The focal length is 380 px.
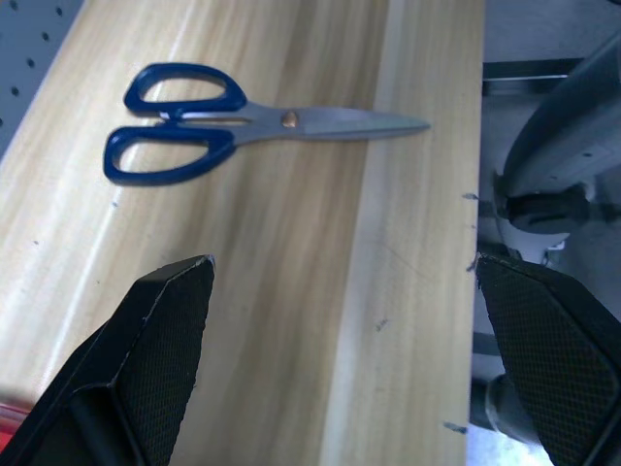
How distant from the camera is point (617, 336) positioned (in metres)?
0.063

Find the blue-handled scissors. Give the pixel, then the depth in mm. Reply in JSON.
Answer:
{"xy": [280, 117], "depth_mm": 215}

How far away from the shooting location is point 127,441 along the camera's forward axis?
0.198ft

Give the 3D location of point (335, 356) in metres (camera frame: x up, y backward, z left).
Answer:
(-0.055, -0.172, -0.011)

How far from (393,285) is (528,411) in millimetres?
100

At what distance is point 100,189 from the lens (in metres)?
0.224

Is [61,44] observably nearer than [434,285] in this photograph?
No

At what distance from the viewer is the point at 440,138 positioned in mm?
200

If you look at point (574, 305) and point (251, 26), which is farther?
point (251, 26)

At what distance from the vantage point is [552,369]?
0.071 metres

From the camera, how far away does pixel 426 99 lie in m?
0.213

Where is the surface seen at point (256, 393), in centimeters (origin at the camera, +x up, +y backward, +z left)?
(-7.2, -17.2, 2.4)

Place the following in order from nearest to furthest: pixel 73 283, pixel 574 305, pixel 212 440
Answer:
pixel 574 305 → pixel 212 440 → pixel 73 283

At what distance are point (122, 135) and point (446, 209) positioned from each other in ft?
0.616

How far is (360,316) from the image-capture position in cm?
17.6

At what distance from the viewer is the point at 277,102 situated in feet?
0.754

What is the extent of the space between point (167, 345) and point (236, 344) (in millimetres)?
113

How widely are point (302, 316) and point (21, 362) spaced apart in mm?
148
